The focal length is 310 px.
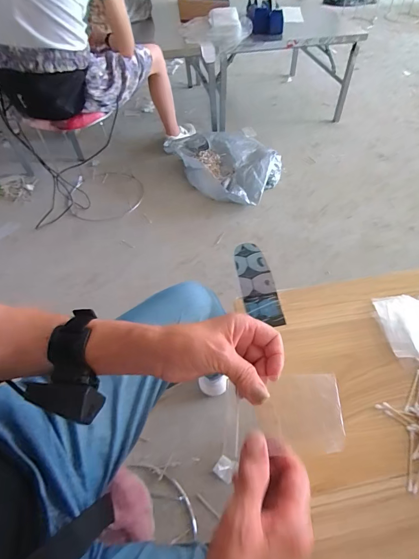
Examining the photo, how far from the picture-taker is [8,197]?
149.9cm

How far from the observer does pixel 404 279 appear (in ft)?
1.777

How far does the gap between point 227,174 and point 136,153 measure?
1.867ft

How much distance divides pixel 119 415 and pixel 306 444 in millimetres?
280

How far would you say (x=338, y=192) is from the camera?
1446 mm

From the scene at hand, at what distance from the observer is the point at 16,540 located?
289 millimetres

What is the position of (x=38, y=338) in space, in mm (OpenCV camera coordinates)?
(-161, 55, 315)

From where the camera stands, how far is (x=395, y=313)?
494 mm

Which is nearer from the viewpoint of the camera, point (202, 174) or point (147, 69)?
point (147, 69)

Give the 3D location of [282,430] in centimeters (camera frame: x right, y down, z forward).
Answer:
(6.8, 13.5, 28.2)

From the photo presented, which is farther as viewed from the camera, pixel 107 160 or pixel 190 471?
pixel 107 160

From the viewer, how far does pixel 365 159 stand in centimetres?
158.2

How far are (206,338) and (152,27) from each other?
1842 mm

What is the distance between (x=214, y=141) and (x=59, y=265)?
925mm

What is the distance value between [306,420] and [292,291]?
0.292 meters

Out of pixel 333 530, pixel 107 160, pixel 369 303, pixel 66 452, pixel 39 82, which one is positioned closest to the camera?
pixel 333 530

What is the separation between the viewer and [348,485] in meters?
0.378

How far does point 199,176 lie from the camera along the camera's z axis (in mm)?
1456

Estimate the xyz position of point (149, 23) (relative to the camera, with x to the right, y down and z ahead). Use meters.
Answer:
(-0.294, -1.292, 1.537)

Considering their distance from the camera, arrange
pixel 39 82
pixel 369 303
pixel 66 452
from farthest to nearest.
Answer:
1. pixel 39 82
2. pixel 369 303
3. pixel 66 452

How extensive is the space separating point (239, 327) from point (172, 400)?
2.407 feet

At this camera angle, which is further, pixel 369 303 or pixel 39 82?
pixel 39 82

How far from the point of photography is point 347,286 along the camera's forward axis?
1.787ft
